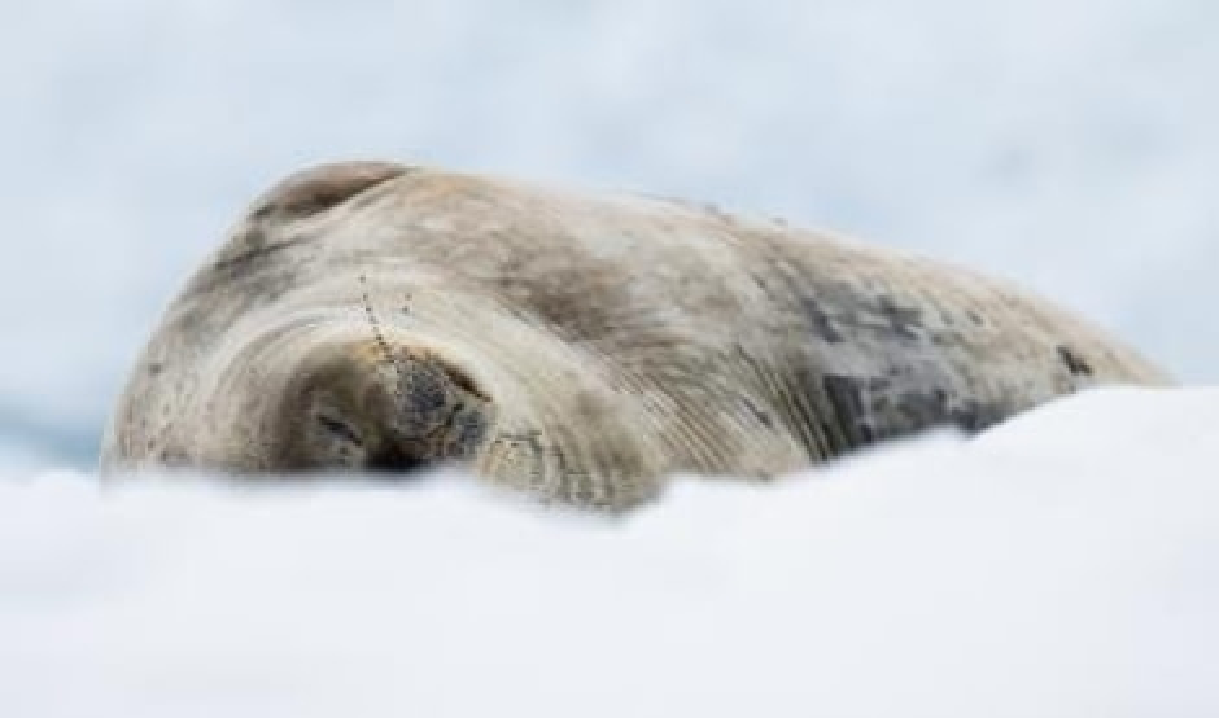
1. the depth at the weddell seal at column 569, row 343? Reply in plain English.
I'd estimate 4.05 metres.
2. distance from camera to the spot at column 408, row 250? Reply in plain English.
4.08 metres from the camera.
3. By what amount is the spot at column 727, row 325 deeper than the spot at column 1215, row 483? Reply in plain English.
Around 2.38 metres deeper.
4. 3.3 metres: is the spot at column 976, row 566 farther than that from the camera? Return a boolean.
false
